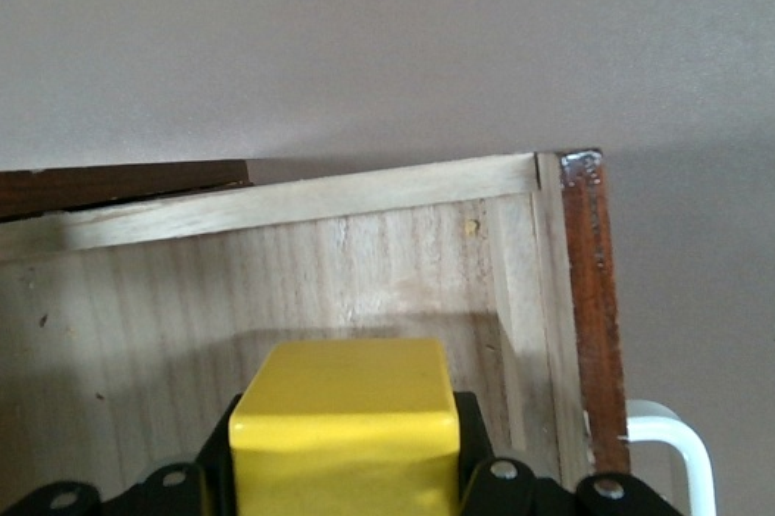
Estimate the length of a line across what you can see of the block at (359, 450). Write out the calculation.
Physical size ≈ 5.1 cm
Edge pixels: (230, 450), (461, 450)
Size in the image = 461 − 230 = 231 px
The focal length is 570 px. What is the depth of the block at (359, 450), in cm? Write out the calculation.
Depth = focal length × physical size ÷ size in the image = 570 × 5.1 ÷ 231 = 12.6 cm
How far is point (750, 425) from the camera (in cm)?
29.8
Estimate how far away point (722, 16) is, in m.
0.279
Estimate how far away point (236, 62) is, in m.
0.311
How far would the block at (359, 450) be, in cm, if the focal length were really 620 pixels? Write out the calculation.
Depth = focal length × physical size ÷ size in the image = 620 × 5.1 ÷ 231 = 13.7 cm
